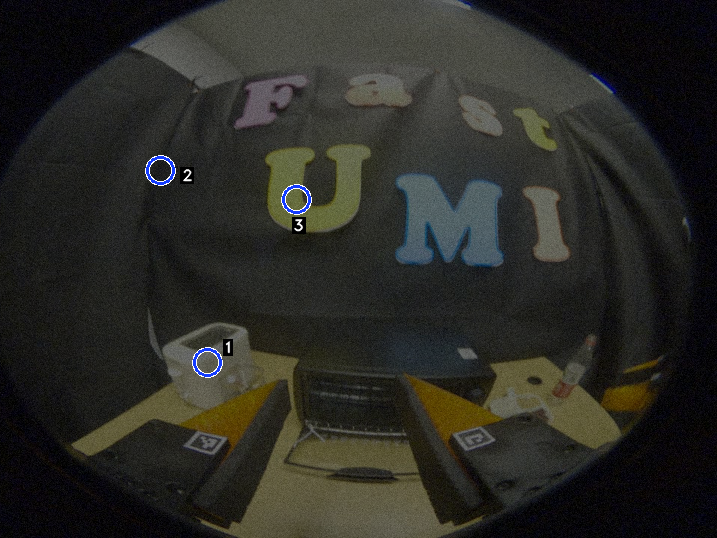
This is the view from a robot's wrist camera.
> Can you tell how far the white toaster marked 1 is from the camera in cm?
About 38.2 cm.
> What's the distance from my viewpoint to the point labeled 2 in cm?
About 62.9 cm.
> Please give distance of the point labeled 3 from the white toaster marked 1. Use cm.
About 56.9 cm.
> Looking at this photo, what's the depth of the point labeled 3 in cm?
About 68.9 cm.
